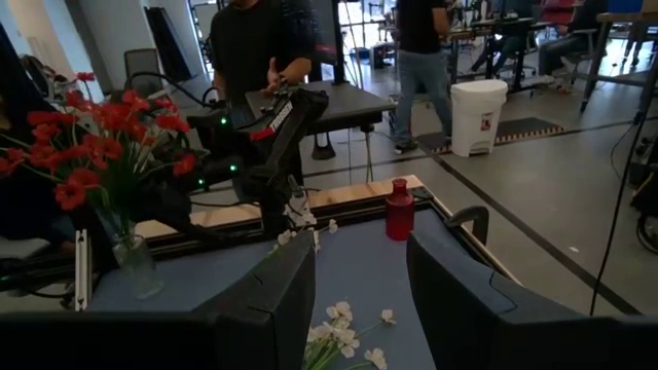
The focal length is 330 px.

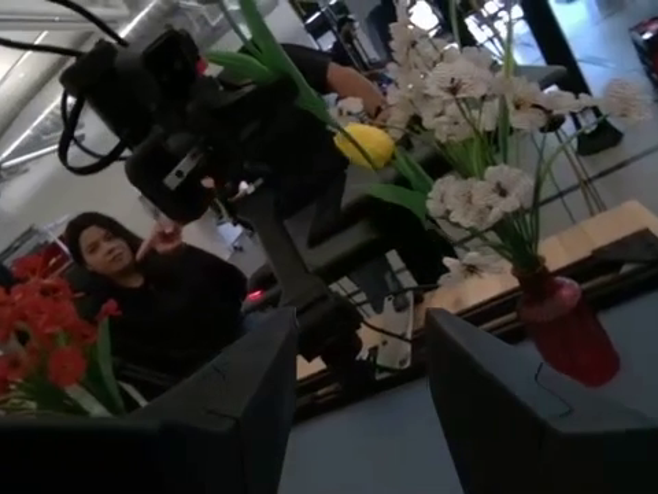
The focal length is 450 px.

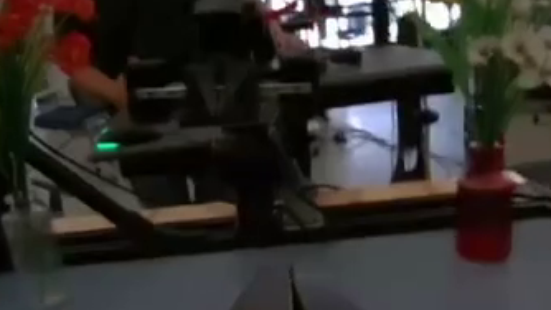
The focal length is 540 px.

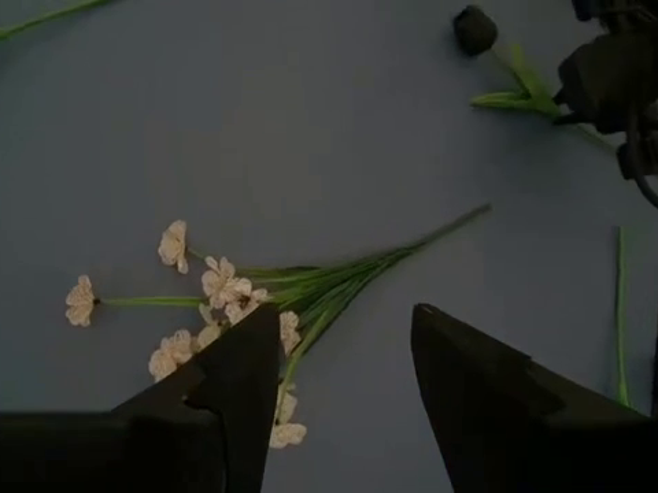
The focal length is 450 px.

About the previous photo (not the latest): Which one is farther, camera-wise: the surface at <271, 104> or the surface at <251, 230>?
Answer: the surface at <251, 230>
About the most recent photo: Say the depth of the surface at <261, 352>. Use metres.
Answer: roughly 0.08m
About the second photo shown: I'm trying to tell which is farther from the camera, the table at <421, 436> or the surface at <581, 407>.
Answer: the table at <421, 436>
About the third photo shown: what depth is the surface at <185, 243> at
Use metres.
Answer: roughly 0.69m
